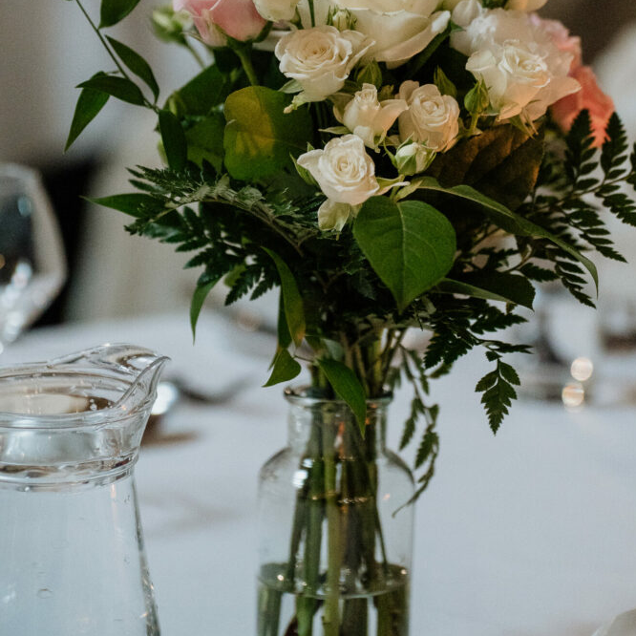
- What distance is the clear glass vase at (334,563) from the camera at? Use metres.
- Maybe 0.977 m.
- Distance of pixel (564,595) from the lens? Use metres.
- Estimated at 1.130 m.
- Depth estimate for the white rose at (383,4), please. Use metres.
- Approximately 0.913 m.
